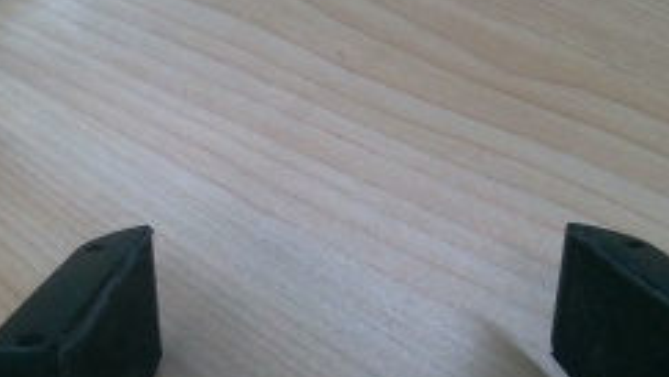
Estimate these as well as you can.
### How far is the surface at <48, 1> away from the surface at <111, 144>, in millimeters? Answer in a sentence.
The actual distance between the surface at <48, 1> and the surface at <111, 144> is close to 49 mm.

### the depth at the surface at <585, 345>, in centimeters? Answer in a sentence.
Looking through the camera, the surface at <585, 345> is about 8.4 cm away.

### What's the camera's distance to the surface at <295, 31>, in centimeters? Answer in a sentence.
The surface at <295, 31> appears at a camera distance of 15.0 cm.

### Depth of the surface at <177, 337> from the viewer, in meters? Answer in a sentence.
The surface at <177, 337> lies at roughly 0.103 m from the camera.

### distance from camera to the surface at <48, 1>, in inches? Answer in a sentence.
The depth of the surface at <48, 1> is 5.8 in.

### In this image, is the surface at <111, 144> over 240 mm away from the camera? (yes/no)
No

